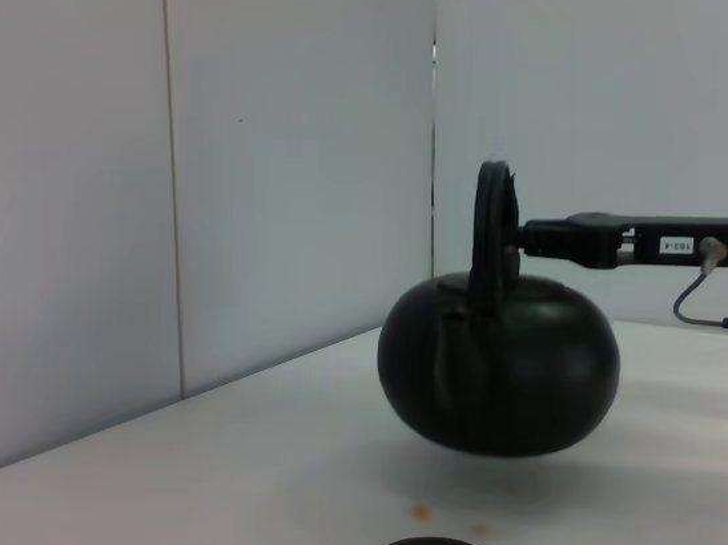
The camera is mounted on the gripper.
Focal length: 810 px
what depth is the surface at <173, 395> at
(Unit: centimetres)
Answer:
62.5 cm
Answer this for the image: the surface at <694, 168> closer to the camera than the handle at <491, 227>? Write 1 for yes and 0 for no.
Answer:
0
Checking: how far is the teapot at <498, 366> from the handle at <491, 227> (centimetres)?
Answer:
6.8 cm
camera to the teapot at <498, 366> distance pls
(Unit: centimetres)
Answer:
39.5 cm
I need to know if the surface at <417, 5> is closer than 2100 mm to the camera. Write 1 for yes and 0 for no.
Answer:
1
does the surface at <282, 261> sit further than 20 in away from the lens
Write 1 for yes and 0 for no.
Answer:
1
